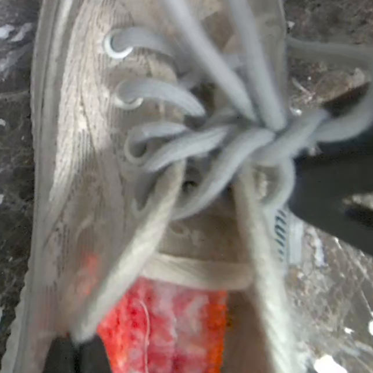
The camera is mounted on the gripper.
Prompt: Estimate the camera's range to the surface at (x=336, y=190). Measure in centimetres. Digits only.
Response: 11.1

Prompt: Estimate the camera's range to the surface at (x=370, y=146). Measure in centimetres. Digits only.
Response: 10.2

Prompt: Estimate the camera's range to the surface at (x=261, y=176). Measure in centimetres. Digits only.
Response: 10.8

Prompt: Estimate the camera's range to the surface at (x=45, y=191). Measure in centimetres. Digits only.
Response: 10.4

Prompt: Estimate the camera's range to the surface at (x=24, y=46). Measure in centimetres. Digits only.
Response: 15.2

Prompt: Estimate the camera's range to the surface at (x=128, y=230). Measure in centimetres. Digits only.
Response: 9.5

